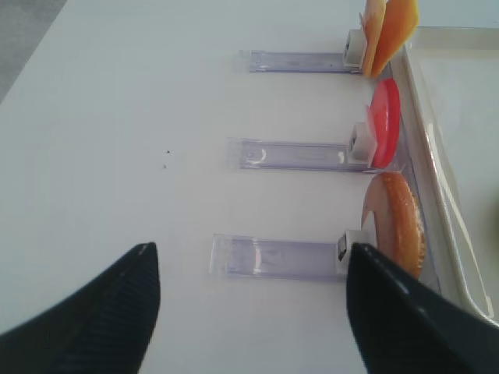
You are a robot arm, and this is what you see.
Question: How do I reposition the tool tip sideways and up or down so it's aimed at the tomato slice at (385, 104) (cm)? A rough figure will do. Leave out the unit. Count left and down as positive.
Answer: [-12, +0]

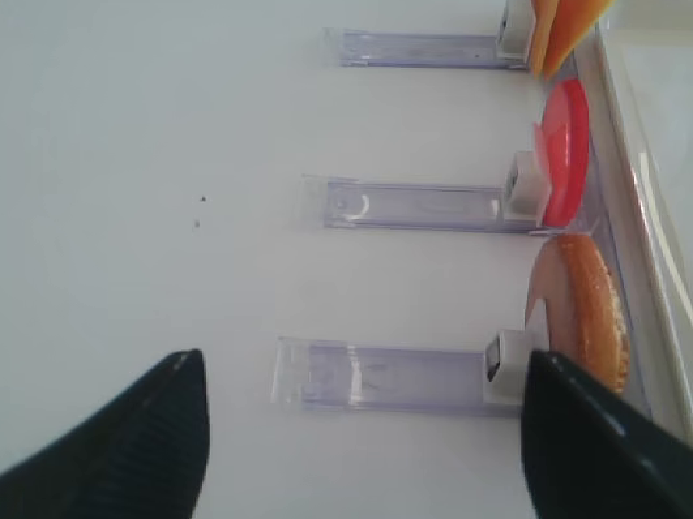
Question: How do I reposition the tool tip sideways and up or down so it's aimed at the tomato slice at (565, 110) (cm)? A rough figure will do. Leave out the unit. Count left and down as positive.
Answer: [-11, -1]

